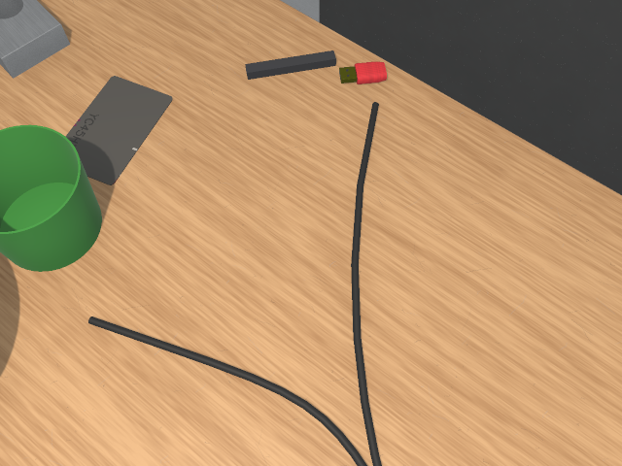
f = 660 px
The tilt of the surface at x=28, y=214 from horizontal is 0 deg.
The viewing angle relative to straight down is 28 deg.
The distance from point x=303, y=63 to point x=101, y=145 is 16 centimeters.
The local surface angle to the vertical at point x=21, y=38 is 90 deg.
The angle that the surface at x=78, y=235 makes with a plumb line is 4 deg.
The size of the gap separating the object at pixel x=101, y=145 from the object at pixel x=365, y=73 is 13 centimeters.
